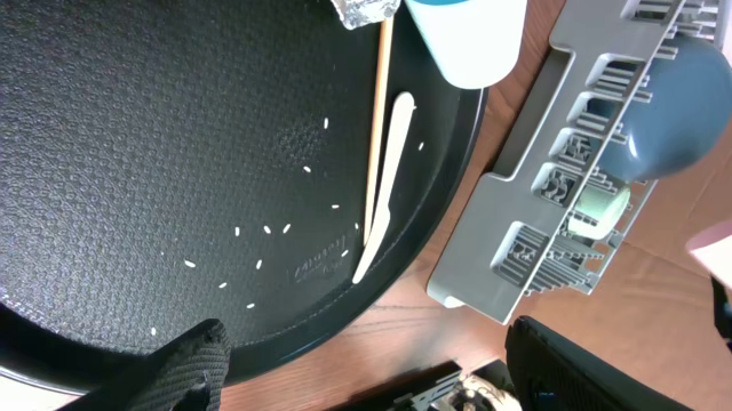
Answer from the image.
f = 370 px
* **which farther the surface at column 536, row 47 vs the surface at column 711, row 376:** the surface at column 711, row 376
* **the surface at column 438, row 176 depth:** 0.359 m
* **the surface at column 637, row 62 depth:** 0.349 m
* **depth of the surface at column 439, row 297:** 0.454 m
* **depth at the surface at column 517, row 119:** 0.423 m
